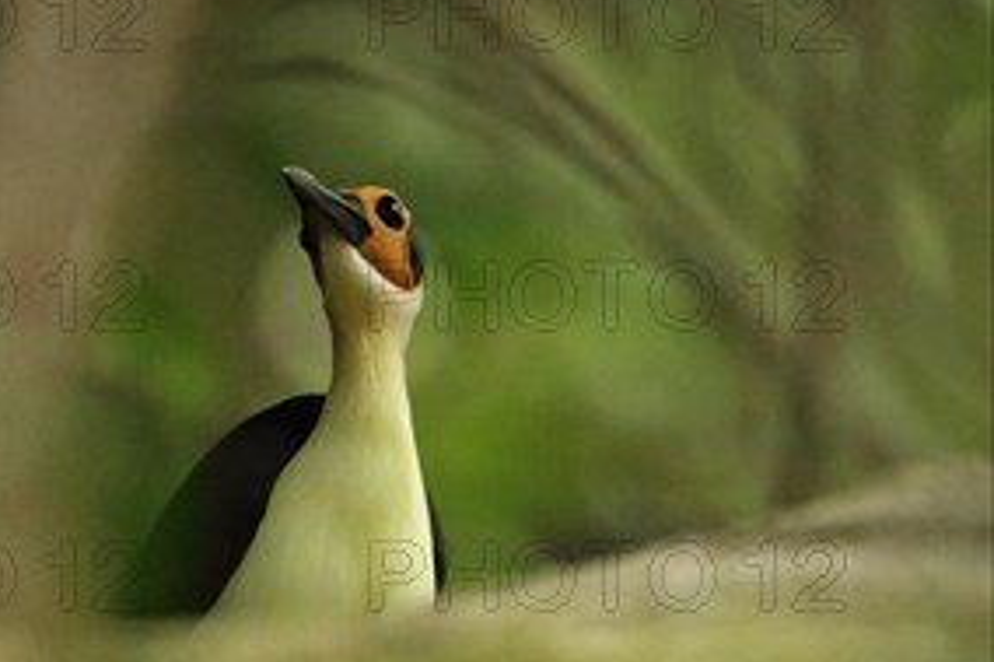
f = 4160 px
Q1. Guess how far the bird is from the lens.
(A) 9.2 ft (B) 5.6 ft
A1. B

